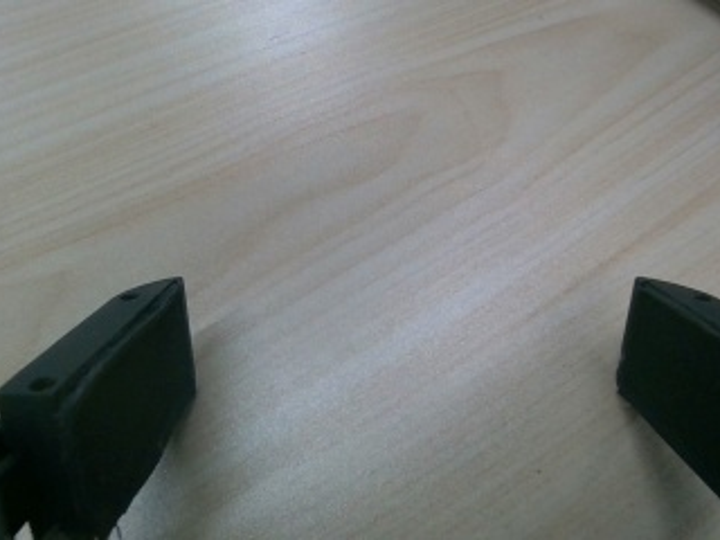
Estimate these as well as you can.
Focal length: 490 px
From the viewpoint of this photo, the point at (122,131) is 0.13 meters away.
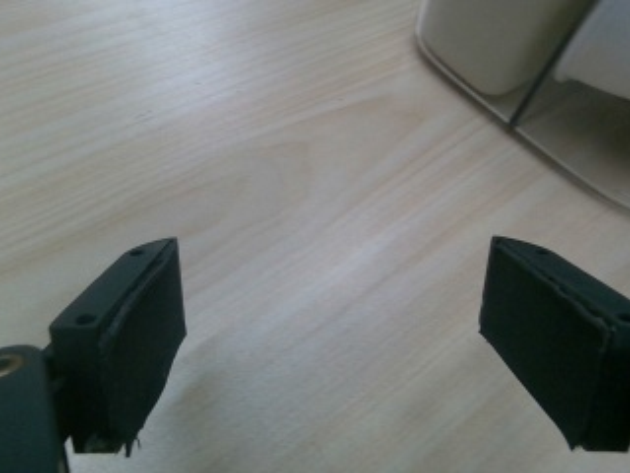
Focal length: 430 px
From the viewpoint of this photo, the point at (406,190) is 0.16 meters away.
